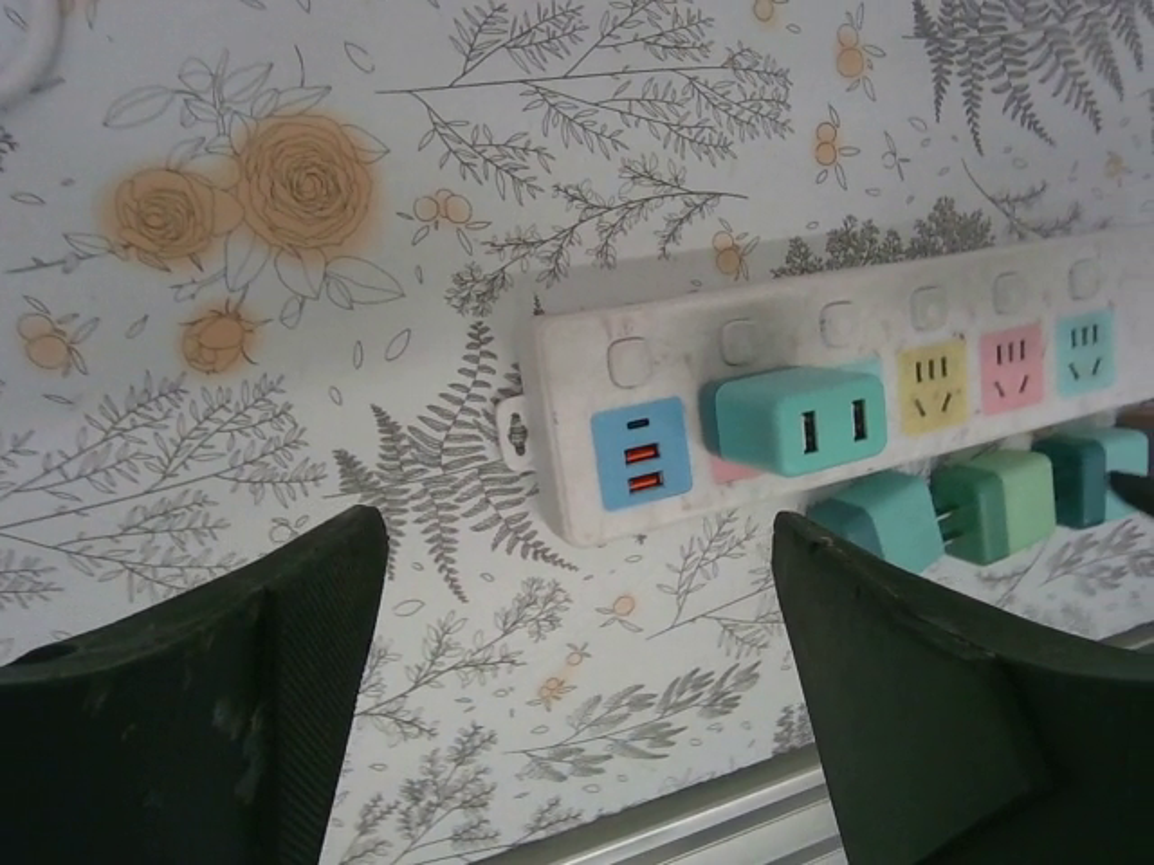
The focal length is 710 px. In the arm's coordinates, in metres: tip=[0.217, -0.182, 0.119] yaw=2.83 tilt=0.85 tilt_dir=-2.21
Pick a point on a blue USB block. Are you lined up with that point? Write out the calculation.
Blue USB block: at (790, 422)
Spot straight below the gripper: (473, 465)
Error right in the picture ~ 0.076 m
Error up in the picture ~ 0.018 m
Picture right, in the arm's axes = (cos(yaw), sin(yaw)) = (cos(2.83), sin(2.83)) = (-0.952, 0.307)
Picture up, in the arm's axes = (-sin(yaw), cos(yaw)) = (-0.307, -0.952)
Move = error right * picture right + error up * picture up = 0.076 * (-0.952, 0.307) + 0.018 * (-0.307, -0.952) = (-0.078, 0.006) m
New position = tip + move = (0.217, -0.182) + (-0.078, 0.006) = (0.139, -0.176) m
Distance to move = sqrt((-0.078)**2 + 0.006**2) = 0.078 m
Lined up (within 0.02 m)? 0.078 >= 0.02, so no
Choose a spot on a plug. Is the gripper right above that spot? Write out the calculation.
Plug: at (992, 496)
Spot straight below the gripper: (473, 465)
Error right in the picture ~ 0.217 m
Error up in the picture ~ -0.019 m
Picture right, in the arm's axes = (cos(yaw), sin(yaw)) = (cos(2.83), sin(2.83)) = (-0.952, 0.307)
Picture up, in the arm's axes = (-sin(yaw), cos(yaw)) = (-0.307, -0.952)
Move = error right * picture right + error up * picture up = 0.217 * (-0.952, 0.307) + (-0.019) * (-0.307, -0.952) = (-0.201, 0.085) m
New position = tip + move = (0.217, -0.182) + (-0.201, 0.085) = (0.016, -0.097) m
Distance to move = sqrt((-0.201)**2 + 0.085**2) = 0.218 m
Lined up (within 0.02 m)? 0.218 >= 0.02, so no
